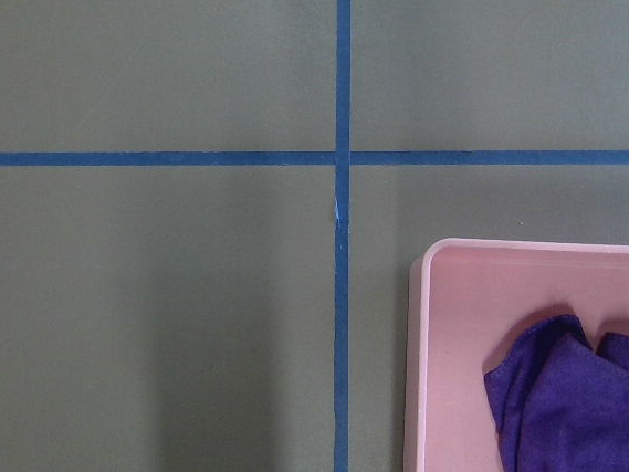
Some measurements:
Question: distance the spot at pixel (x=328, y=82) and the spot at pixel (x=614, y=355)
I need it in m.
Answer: 0.27 m

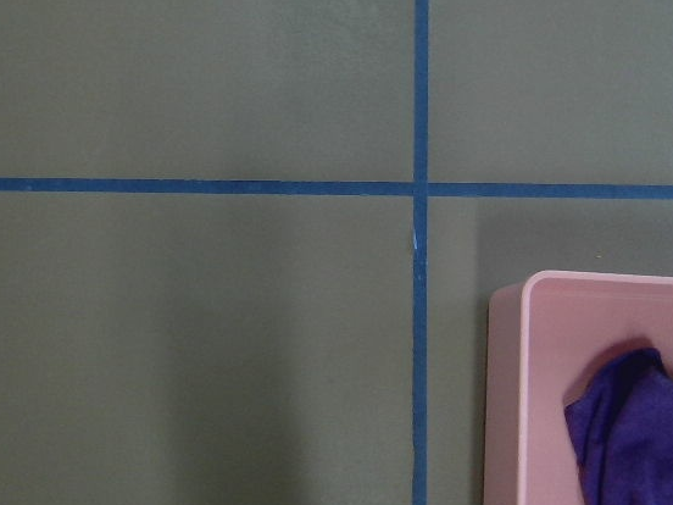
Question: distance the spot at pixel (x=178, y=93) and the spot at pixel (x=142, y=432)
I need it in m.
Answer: 0.25 m

